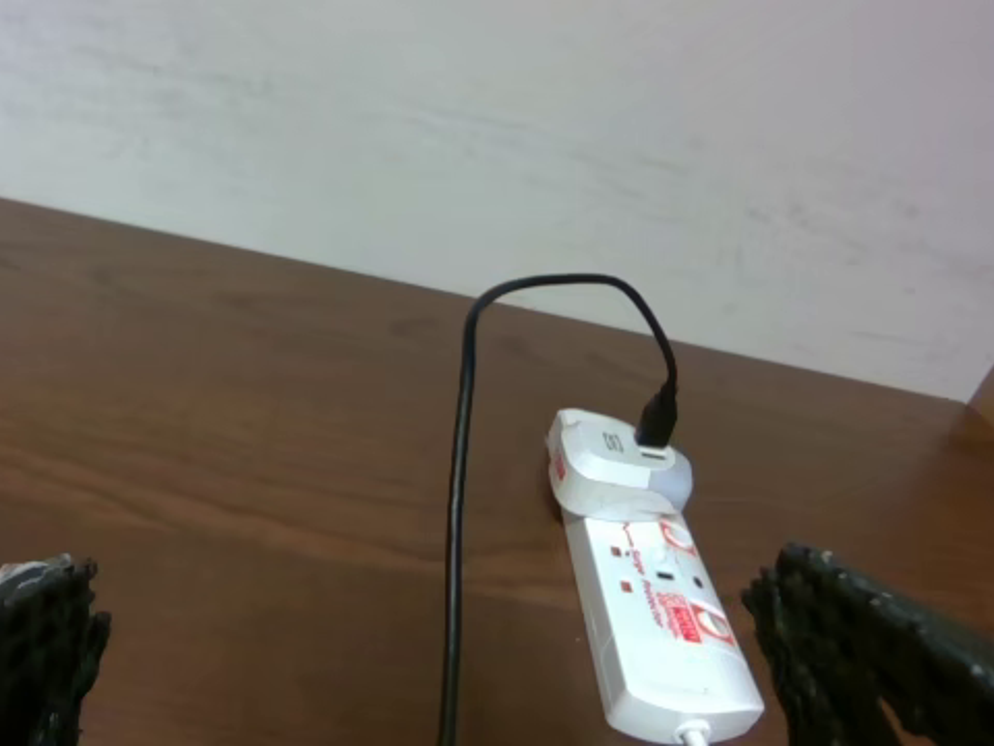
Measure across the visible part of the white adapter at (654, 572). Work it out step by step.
True span ≈ 6.5 cm
Edge pixels: (580, 590), (701, 561)
Apparent span = √((701 − 580)² + (590 − 561)²) = 124 px
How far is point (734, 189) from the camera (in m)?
0.579
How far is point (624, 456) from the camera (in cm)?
34.1
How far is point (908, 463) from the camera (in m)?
0.514
